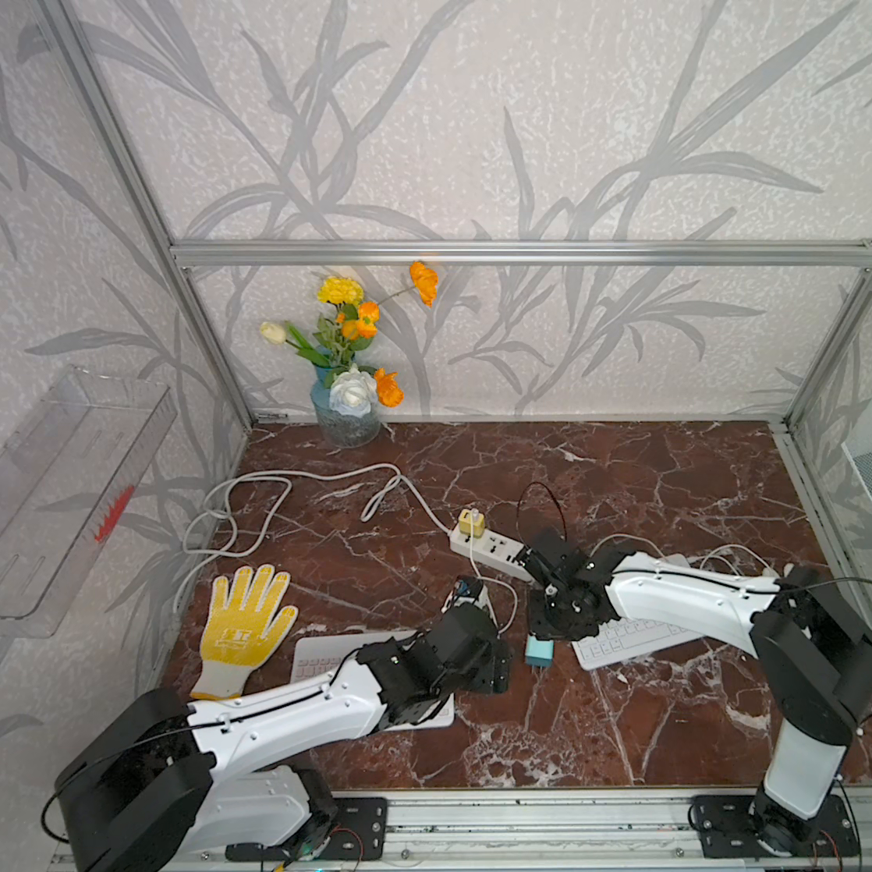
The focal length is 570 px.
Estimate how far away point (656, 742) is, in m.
0.823
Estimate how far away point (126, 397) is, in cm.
89.2
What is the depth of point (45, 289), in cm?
73.0
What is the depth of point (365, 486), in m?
1.124
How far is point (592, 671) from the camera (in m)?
0.891
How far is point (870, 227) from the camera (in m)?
0.950
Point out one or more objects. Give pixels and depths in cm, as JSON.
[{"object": "glass vase with flowers", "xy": [348, 397], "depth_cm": 90.1}, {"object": "grey power strip cable", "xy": [276, 475], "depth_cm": 113.7}]
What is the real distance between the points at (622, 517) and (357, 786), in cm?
61.8
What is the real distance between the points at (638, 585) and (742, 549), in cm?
50.1
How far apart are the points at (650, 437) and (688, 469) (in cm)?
10.5
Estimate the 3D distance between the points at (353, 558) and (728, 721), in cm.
65.5
